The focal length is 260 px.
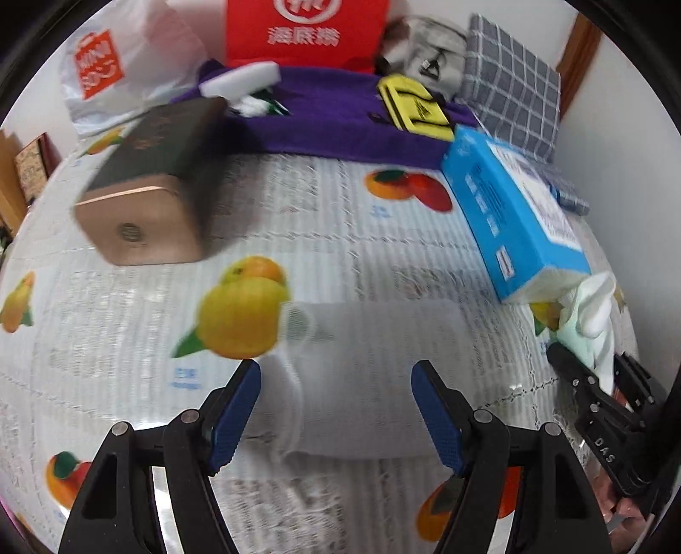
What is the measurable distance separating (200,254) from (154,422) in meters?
0.101

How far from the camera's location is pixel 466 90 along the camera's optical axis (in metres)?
0.252

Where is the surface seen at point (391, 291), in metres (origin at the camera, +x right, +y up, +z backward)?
(0.034, 0.003, -0.158)

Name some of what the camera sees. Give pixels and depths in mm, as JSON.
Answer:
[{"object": "white pouch", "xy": [366, 384], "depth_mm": 129}]

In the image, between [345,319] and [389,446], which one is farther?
[345,319]

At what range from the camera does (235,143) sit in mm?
188

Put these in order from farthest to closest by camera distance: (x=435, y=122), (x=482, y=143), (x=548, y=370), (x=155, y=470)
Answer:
(x=435, y=122) → (x=482, y=143) → (x=548, y=370) → (x=155, y=470)

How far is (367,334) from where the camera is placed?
5.59 inches

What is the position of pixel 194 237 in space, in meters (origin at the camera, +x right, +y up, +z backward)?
(-0.080, 0.033, -0.130)

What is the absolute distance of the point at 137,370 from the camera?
10.9cm

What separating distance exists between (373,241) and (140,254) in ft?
0.508

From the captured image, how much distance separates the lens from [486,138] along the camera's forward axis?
180 mm

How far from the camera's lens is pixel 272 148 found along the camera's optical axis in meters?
0.198

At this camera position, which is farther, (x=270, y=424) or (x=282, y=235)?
(x=282, y=235)

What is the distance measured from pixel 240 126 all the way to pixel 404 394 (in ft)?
0.756

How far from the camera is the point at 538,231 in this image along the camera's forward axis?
5.12 inches

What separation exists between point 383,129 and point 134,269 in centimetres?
22.4

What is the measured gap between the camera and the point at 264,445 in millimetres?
107
